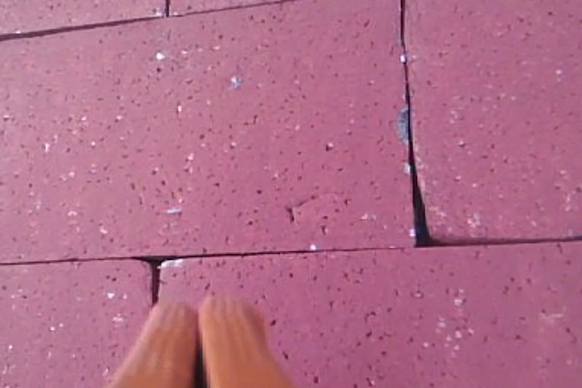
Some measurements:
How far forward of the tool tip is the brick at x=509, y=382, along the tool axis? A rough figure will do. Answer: 13 cm along the approach axis.
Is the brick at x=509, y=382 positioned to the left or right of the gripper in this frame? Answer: Pretty sure it's right.
